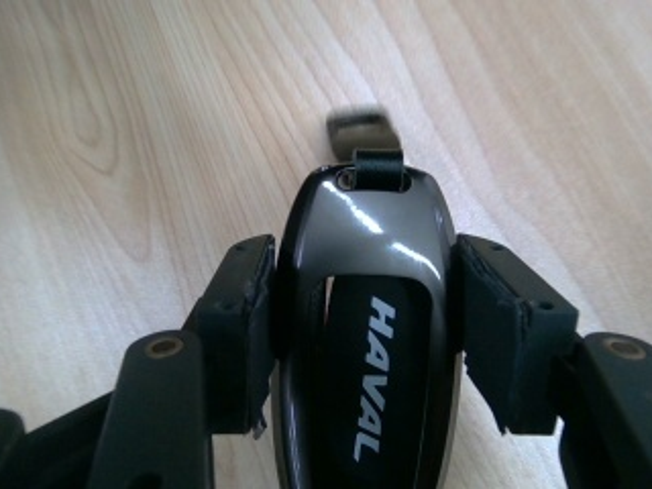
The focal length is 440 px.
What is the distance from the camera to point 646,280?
0.460 feet

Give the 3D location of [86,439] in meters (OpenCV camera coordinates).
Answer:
(-0.033, 0.027, 0.061)

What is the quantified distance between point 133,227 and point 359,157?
11.2 centimetres

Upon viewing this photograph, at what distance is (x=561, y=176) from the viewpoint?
0.15 metres

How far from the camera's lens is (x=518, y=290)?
2.79 inches

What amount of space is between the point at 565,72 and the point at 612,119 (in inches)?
0.88

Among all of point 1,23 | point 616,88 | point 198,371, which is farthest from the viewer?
point 1,23

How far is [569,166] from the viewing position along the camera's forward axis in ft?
0.48

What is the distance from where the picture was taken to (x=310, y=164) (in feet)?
0.52

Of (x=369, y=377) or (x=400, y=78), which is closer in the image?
(x=369, y=377)

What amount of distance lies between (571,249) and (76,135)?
0.18 metres

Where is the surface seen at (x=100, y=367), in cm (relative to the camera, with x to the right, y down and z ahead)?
(-7.9, 4.3, 15.5)

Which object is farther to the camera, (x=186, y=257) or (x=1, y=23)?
(x=1, y=23)

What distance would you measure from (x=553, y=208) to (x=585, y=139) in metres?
0.03

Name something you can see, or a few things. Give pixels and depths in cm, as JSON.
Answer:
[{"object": "glossy black car key fob", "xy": [365, 347], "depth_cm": 8.0}]

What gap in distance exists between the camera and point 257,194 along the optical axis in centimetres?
15.8

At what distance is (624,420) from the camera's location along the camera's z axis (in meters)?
0.05

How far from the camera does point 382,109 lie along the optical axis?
15.7 cm
